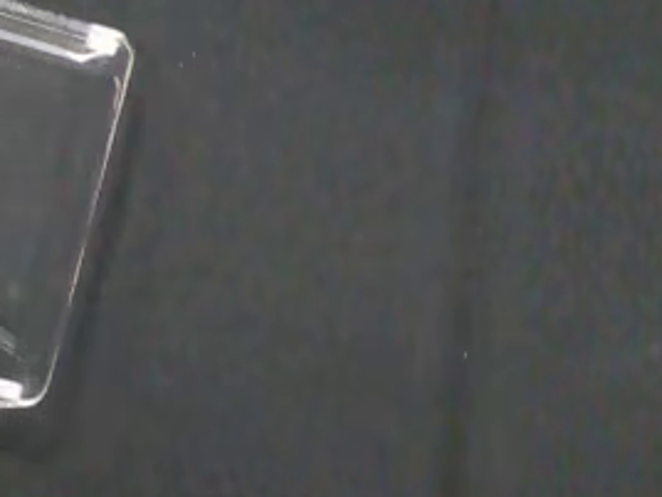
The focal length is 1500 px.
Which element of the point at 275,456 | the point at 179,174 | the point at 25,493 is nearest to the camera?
the point at 25,493

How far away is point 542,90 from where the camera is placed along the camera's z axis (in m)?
0.392

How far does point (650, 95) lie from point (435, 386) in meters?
0.108

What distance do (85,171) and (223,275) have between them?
40 millimetres

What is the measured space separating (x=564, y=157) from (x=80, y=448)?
147 millimetres

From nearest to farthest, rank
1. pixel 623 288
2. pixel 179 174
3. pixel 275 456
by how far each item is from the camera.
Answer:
pixel 275 456, pixel 179 174, pixel 623 288

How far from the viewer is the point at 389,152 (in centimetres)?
37.0

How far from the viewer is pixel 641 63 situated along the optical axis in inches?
16.00

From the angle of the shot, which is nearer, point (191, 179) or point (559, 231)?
point (191, 179)

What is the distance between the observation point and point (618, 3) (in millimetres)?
412

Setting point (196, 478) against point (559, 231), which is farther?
point (559, 231)

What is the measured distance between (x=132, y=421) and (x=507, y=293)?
0.323ft

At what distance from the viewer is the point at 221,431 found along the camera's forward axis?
327mm

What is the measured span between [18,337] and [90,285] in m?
0.021

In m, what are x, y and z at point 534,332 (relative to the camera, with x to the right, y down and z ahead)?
(0.048, 0.020, 0.362)

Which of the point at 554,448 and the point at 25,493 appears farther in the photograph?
the point at 554,448

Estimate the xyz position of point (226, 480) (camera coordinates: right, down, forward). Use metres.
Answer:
(-0.022, 0.050, 0.322)

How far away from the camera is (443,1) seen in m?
0.394

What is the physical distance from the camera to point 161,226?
342 mm

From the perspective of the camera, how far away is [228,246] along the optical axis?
34.6 centimetres

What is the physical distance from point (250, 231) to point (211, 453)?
0.055 metres

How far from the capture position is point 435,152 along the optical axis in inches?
14.74

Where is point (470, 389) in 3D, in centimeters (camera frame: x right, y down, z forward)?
(3.2, 3.3, 35.0)
